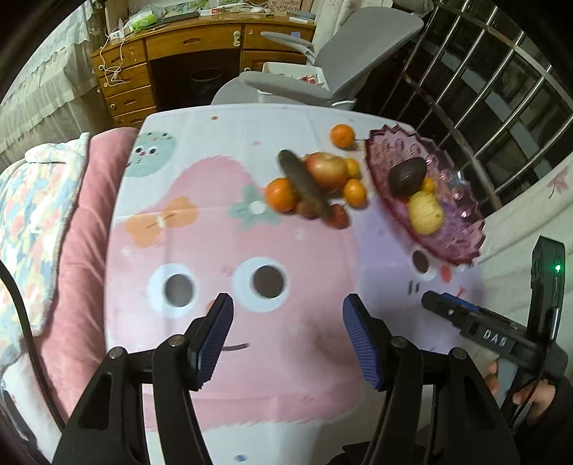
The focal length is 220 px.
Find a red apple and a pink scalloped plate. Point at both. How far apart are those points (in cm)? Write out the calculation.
Red apple: at (326, 169), depth ≈ 28.1 cm
Pink scalloped plate: at (462, 229), depth ≈ 31.3 cm
Gap in the image plane ≈ 28.4 cm
Depth gap = 31.3 − 28.1 = 3.2 cm
Distance = √(gap in the image plane² + depth gap²) = √(28.4² + 3.2²) = 28.6 cm
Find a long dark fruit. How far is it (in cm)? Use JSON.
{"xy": [306, 188], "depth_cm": 25.7}
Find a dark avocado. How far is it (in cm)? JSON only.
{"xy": [407, 175], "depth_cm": 30.0}
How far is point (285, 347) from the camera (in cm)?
23.9
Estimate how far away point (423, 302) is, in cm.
18.6
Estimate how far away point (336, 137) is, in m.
0.35
